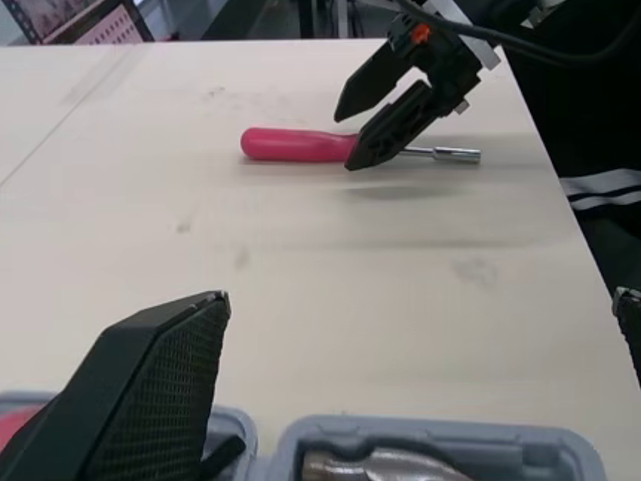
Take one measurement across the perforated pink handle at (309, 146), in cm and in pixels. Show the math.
Physical span ≈ 7.7 cm
Edges: (242, 143), (351, 148)
Span in the image = √((351 − 242)² + (148 − 143)²) = 109 px
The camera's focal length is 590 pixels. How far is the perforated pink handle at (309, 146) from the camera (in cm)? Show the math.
Distance = focal length × physical span / span in the image = 590 × 7.7 / 109 = 41.7 cm
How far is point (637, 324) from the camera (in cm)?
9.7
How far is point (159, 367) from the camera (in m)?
0.073
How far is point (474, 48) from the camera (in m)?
0.348
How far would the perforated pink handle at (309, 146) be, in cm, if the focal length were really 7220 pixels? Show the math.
Distance = focal length × physical span / span in the image = 7220 × 7.7 / 109 = 510.0 cm
